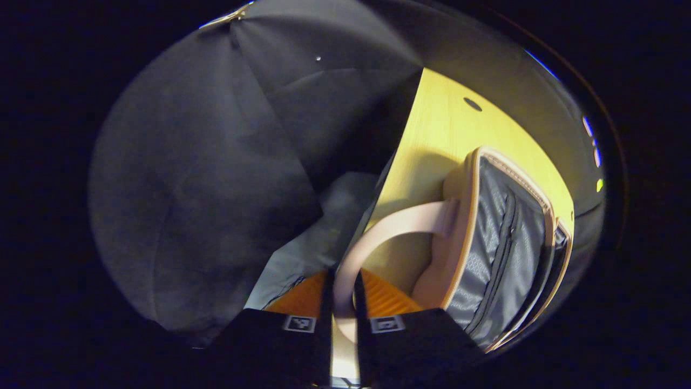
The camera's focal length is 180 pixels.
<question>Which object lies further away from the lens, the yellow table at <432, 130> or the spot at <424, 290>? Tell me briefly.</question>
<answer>The yellow table at <432, 130> is the farther one.</answer>
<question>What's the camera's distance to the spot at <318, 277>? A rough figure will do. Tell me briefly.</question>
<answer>I'd say 5 inches.</answer>
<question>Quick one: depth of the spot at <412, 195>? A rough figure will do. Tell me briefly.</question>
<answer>Around 7 inches.</answer>
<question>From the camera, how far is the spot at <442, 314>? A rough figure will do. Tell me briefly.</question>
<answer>Somewhere near 2 inches.</answer>
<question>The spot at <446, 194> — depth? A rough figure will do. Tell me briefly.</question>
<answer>I'd say 7 inches.</answer>
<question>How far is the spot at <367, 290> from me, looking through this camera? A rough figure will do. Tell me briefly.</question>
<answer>Estimated at 4 inches.</answer>
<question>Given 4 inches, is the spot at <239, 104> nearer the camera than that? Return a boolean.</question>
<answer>false</answer>
